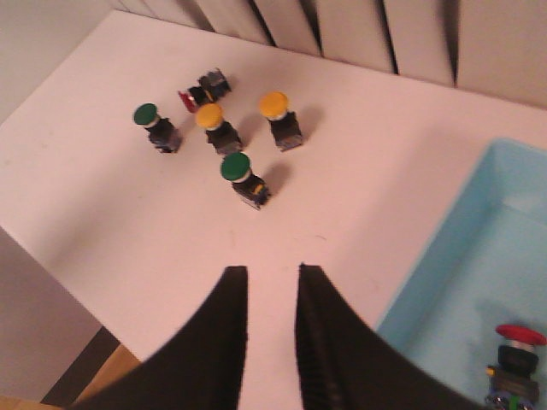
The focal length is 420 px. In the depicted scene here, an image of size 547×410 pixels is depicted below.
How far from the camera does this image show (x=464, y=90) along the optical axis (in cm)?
54.0

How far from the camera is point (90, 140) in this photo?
0.731 meters

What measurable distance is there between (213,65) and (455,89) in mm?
392

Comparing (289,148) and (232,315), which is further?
(289,148)

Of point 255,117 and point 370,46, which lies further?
point 255,117

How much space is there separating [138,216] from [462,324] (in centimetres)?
43.6

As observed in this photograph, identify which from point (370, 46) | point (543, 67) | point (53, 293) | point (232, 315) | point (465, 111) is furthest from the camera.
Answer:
point (53, 293)

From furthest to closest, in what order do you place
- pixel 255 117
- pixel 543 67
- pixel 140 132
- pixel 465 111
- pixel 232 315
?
pixel 140 132, pixel 255 117, pixel 465 111, pixel 543 67, pixel 232 315

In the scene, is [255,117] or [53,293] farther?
[53,293]

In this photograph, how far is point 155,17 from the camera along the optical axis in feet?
2.802

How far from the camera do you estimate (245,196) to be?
53.2 centimetres

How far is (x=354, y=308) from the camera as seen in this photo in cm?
44.9

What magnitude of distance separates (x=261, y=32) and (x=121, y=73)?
0.944ft

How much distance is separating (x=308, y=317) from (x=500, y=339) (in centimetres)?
38.0

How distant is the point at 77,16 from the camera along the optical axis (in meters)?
0.880

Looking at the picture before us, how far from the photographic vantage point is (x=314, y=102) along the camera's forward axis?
2.011 ft

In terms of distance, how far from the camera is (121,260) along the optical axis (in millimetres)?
578

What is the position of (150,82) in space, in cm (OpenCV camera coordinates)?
(-21.5, -20.2, 75.8)

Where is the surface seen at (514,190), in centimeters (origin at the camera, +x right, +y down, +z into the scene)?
(24.0, -0.4, 41.7)

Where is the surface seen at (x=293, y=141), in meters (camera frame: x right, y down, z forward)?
(0.031, -0.073, 0.572)

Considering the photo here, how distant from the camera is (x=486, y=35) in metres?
0.440

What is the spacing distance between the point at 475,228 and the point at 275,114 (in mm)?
259

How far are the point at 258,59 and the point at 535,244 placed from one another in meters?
0.482
